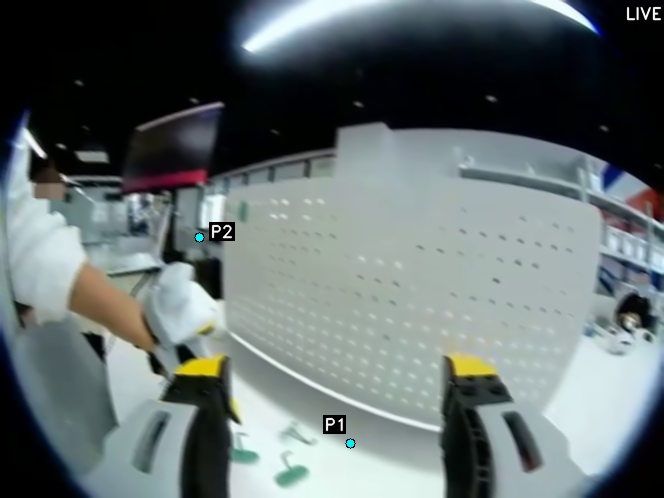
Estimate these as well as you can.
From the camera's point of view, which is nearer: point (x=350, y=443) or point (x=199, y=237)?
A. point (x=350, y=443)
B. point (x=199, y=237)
A. point (x=350, y=443)

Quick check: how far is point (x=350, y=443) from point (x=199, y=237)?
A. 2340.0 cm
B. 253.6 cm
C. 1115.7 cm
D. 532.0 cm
D. 532.0 cm

